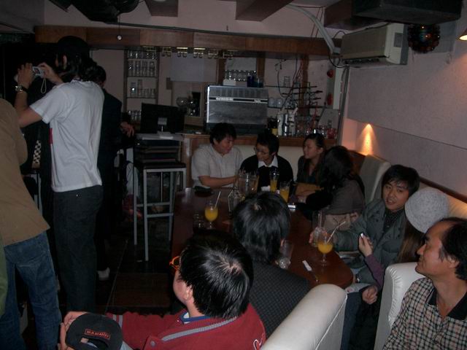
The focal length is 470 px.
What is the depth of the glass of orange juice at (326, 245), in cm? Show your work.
Endpoints: (327, 232), (322, 265)
True size ≈ 15.7 cm
Apparent size = √((327 − 322)² + (265 − 232)²) = 33 px
Distance from the camera = focal length × true size / apparent size = 470 × 15.7 / 33 = 223.6 cm
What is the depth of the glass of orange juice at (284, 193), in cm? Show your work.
Endpoints: (289, 182), (287, 202)
True size ≈ 13.9 cm
Apparent size = √((289 − 287)² + (202 − 182)²) = 20 px
Distance from the camera = focal length × true size / apparent size = 470 × 13.9 / 20 = 326.6 cm
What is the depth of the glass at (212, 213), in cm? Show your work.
Endpoints: (210, 201), (210, 228)
True size ≈ 15.8 cm
Apparent size = 228 − 201 = 27 px
Distance from the camera = focal length × true size / apparent size = 470 × 15.8 / 27 = 275.0 cm
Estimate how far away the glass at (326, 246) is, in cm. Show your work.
Endpoints: (329, 233), (322, 265)
True size ≈ 15.6 cm
Apparent size = √((329 − 322)² + (265 − 233)²) = 33 px
Distance from the camera = focal length × true size / apparent size = 470 × 15.6 / 33 = 222.2 cm
